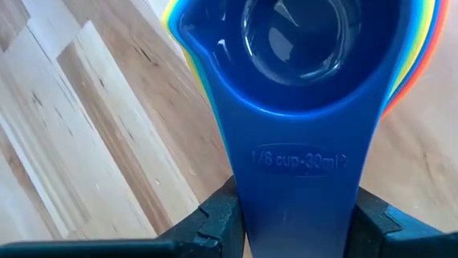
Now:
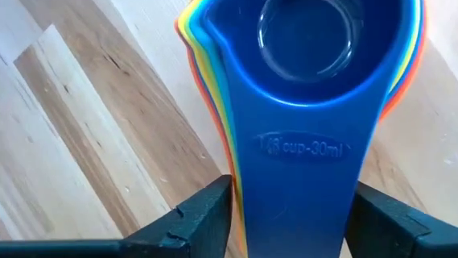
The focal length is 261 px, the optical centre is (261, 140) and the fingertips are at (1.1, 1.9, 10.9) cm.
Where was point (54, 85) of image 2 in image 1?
[91, 79]
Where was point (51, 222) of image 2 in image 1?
[89, 212]
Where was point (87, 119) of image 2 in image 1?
[120, 112]
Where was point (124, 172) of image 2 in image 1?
[154, 165]
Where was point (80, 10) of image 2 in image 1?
[114, 5]
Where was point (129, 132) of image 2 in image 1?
[159, 124]
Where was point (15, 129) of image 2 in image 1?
[58, 122]
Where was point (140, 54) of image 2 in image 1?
[169, 44]
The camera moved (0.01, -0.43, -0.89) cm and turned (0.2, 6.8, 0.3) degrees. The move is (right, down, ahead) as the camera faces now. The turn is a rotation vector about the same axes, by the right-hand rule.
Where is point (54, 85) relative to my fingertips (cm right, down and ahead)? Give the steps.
Match in image 1: (91, 79)
Lens distortion: small, but the parallax is too slight for a reliable depth
Estimated depth ~ 17.9 cm
Right of the camera ~ -14.4 cm
Down from the camera ~ -3.8 cm
Offset = (right, down, depth) - fingertips = (-14.4, -3.8, 17.9) - (1.1, 1.9, 10.9) = (-15.5, -5.7, 7.0) cm
Between the fingers? no
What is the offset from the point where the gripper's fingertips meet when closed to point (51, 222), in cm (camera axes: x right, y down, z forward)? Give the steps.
Match in image 1: (89, 212)
Lens distortion: small
With the camera's turn undone = (89, 212) rotated by (-0.2, -6.8, -0.3) degrees = (41, 221)
Disparity in x = 41 - 51 = -10 px
Pixels from centre = 41 - 261 = -220 px
Depth = (focal length * move right - pixels from centre * move ahead) / disparity = (261 * 0.01 - (-220) * (-0.89)) / (-10) = (2.61 - 195.8) / (-10) = -193.19 / (-10) = 19.3 cm
Right of the camera ~ -15.7 cm
Down from the camera ~ 6.1 cm
Offset = (right, down, depth) - fingertips = (-15.7, 6.1, 19.3) - (1.1, 1.9, 10.9) = (-16.8, 4.2, 8.4) cm
Between the fingers? no
